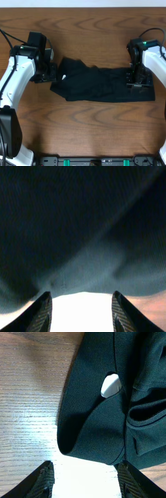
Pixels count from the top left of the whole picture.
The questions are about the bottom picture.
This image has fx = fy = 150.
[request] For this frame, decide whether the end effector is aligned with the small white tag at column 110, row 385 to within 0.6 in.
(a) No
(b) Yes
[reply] (a) No
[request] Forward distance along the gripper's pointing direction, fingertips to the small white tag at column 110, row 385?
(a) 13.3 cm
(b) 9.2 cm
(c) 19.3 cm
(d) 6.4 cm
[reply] (b) 9.2 cm
